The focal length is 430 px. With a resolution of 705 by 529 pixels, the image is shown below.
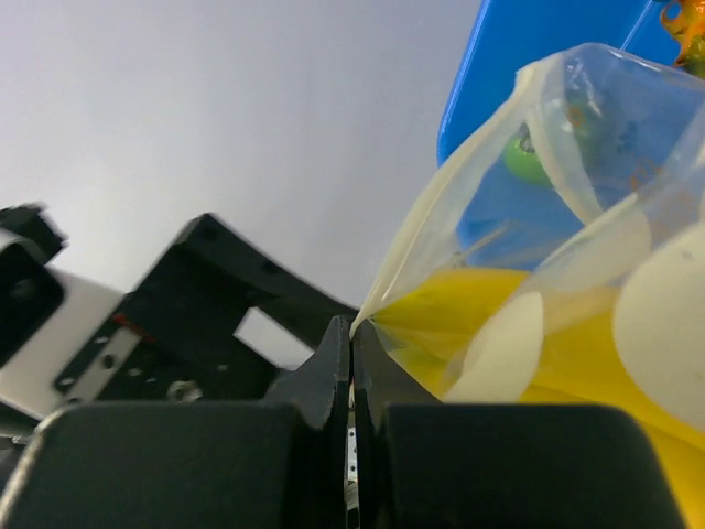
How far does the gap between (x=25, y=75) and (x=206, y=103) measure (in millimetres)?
196

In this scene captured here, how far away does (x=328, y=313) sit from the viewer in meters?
0.195

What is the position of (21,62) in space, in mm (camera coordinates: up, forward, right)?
(230, 474, -372)

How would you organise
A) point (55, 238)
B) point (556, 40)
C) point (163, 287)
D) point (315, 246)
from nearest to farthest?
1. point (55, 238)
2. point (163, 287)
3. point (556, 40)
4. point (315, 246)

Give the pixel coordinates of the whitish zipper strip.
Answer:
[416,222]

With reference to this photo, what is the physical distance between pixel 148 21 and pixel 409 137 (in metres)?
0.329

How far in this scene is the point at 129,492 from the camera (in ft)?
0.096

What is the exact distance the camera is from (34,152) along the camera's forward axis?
0.536m

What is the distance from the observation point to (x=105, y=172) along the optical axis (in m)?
0.561

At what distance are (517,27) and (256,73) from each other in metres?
0.295

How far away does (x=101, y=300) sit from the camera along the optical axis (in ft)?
0.614

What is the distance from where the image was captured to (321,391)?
0.082m

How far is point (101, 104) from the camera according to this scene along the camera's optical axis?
50.9 cm

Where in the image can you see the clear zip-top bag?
(573, 209)

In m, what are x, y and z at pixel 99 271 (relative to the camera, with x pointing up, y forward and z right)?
(-0.004, 0.668, -0.402)

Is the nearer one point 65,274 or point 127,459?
point 127,459

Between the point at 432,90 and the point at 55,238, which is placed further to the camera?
the point at 432,90

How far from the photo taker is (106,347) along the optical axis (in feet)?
0.595

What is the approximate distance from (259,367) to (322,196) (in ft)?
1.388
